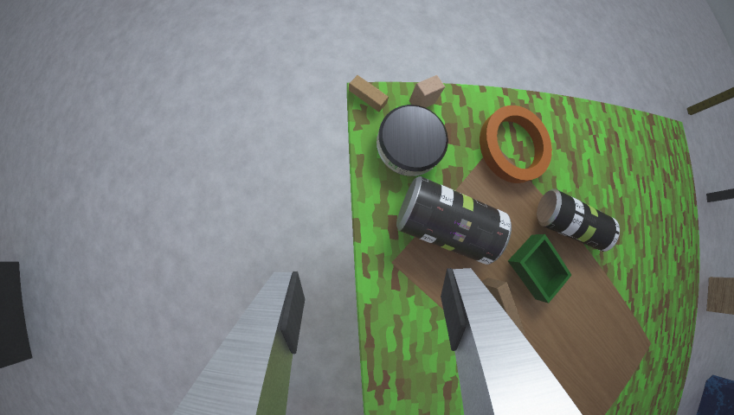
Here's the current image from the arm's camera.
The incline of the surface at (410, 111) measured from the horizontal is 2 deg.
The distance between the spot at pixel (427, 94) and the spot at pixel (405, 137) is 59 millimeters.
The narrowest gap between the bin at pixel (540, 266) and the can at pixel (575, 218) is 11 millimeters.
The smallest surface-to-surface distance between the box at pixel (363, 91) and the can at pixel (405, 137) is 16 millimeters.
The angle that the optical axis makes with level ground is 83 deg.
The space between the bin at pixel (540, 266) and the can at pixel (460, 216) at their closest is 40 millimeters.
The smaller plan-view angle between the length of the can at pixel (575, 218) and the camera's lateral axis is 19 deg.
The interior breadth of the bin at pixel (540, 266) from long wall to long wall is 43 millimeters.
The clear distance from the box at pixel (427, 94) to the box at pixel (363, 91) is 30 millimeters.
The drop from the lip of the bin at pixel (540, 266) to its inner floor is 28 millimeters.
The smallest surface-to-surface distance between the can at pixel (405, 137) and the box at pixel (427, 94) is 5 millimeters.
